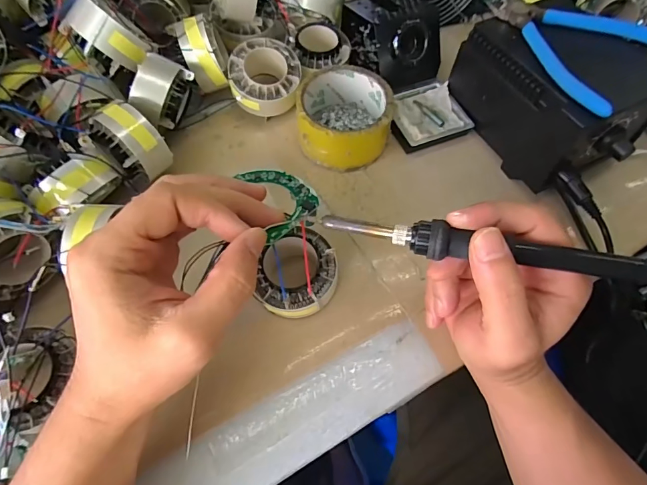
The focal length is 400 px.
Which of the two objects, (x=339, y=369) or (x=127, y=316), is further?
(x=339, y=369)

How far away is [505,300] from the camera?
0.637ft

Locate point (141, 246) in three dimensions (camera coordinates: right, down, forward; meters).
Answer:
(-0.084, 0.002, 0.187)

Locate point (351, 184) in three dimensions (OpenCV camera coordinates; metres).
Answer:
(0.027, -0.053, 0.366)

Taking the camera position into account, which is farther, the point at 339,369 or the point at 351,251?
the point at 351,251

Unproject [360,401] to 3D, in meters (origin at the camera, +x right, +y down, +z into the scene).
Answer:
(0.027, 0.114, 0.284)

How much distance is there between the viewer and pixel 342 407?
0.283 meters

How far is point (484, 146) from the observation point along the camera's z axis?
379 mm

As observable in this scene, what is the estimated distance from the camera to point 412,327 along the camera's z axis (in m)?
0.305

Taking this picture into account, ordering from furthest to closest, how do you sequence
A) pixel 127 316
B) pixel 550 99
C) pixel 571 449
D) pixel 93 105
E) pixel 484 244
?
pixel 93 105
pixel 550 99
pixel 571 449
pixel 484 244
pixel 127 316

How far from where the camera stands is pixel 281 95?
0.375 meters

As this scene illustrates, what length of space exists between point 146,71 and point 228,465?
1.023 ft

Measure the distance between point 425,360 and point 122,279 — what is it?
0.216 meters

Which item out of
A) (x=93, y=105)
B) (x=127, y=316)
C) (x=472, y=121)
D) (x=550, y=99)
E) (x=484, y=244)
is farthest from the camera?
(x=472, y=121)

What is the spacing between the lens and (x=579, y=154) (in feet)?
1.065

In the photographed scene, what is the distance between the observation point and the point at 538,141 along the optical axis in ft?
1.048

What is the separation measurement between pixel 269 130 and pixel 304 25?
0.113 metres

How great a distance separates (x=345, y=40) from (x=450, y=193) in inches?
7.66

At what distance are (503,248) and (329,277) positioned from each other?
5.33 inches

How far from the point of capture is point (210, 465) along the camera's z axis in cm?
27.0

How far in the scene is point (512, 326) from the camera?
0.648ft

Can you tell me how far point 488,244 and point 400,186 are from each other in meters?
0.173

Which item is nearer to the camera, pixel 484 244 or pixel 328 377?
pixel 484 244
